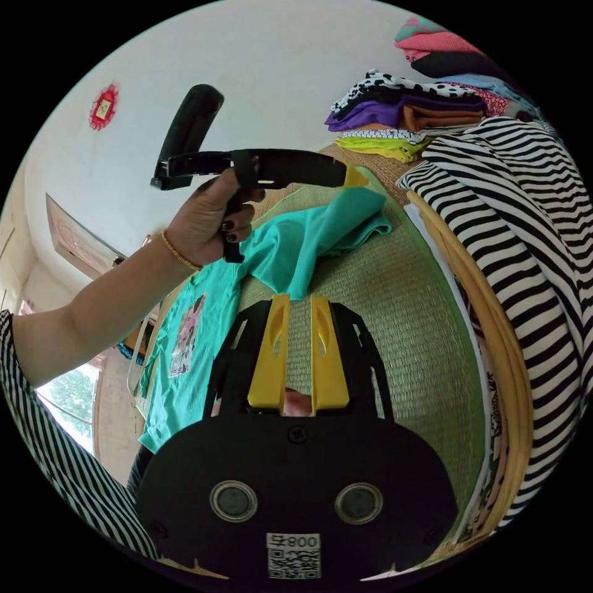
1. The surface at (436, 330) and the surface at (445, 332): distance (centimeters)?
0.9
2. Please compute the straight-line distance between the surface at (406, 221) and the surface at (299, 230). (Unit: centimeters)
20.6
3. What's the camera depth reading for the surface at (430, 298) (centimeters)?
14.6
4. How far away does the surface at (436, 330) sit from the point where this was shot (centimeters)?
13.1
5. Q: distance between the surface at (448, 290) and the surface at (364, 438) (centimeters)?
17.2
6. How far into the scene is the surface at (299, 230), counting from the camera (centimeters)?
34.0
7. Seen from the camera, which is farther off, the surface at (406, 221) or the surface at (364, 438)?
surface at (406, 221)
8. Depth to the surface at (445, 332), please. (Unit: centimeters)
12.5
